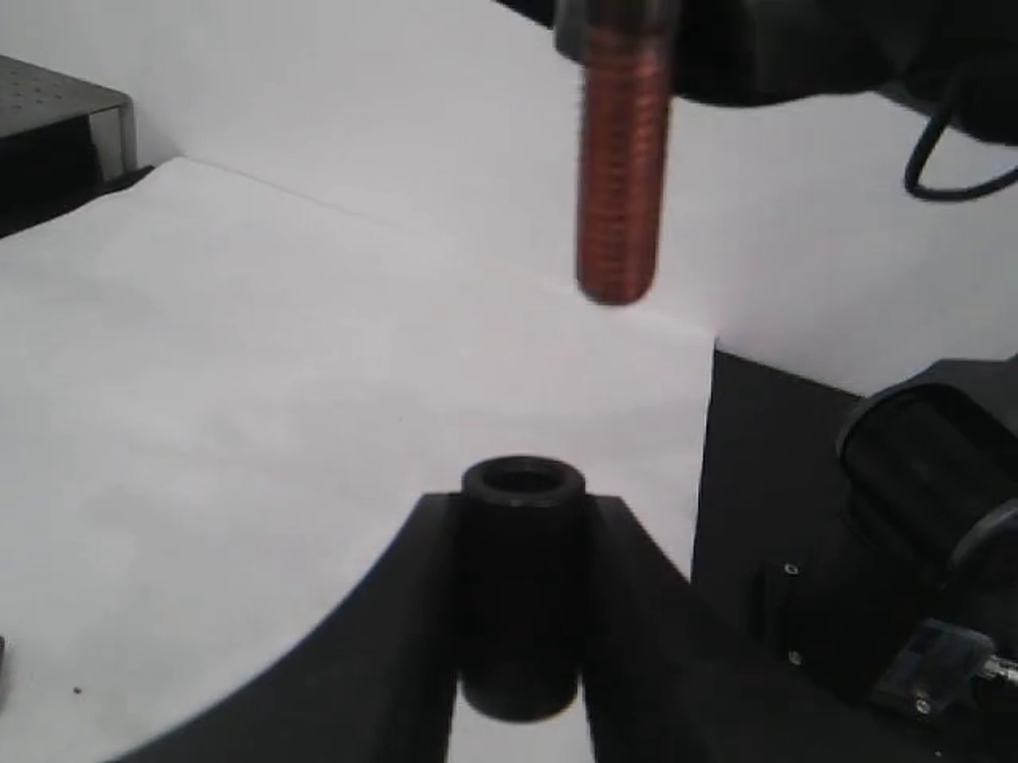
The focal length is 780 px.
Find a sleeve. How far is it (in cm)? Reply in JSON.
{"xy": [522, 588], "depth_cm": 10.5}
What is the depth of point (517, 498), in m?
0.104
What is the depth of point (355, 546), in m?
0.465
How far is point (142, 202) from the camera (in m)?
0.724
